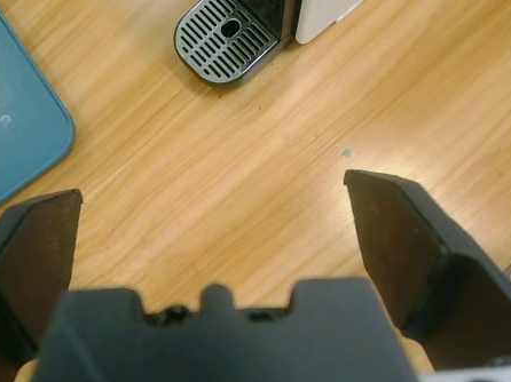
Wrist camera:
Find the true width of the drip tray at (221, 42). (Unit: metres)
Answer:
0.084 m
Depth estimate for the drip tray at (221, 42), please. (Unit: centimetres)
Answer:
31.8 cm
